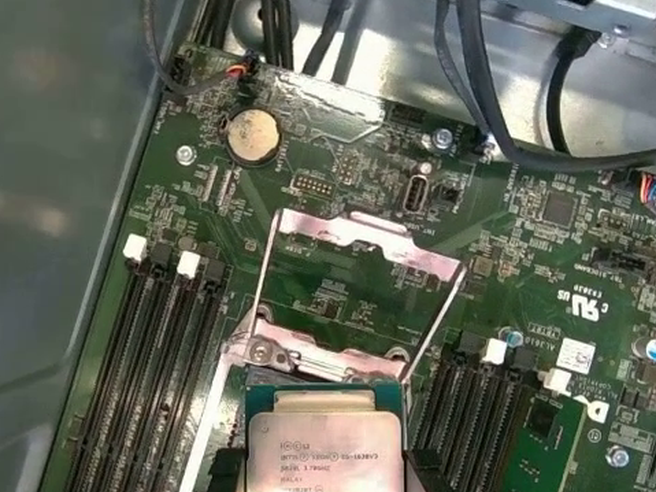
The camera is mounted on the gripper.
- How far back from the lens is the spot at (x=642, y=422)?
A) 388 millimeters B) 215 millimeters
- B
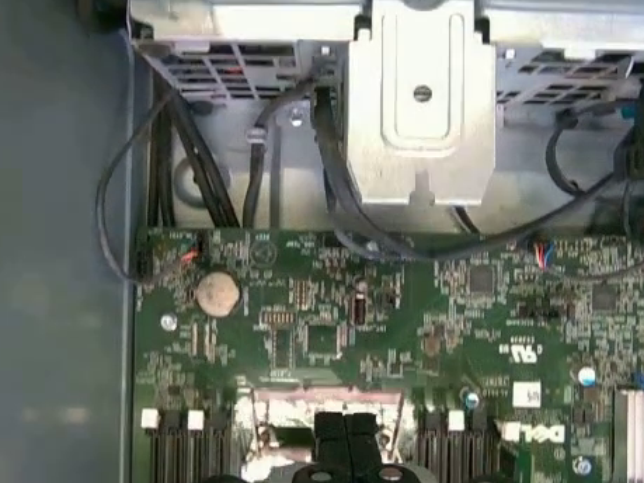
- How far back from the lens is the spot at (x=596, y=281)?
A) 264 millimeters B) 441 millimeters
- A
